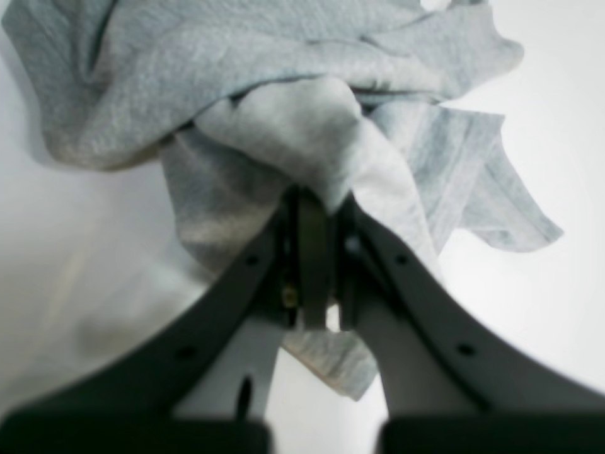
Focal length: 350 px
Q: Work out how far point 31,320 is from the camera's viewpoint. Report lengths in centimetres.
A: 16.7 cm.
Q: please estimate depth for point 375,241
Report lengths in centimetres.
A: 9.0 cm.
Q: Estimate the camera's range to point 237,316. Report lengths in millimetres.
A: 68 mm.
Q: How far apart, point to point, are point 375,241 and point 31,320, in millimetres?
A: 167 mm.
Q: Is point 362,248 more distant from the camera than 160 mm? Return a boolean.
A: False
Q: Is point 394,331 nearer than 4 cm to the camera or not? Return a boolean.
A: False
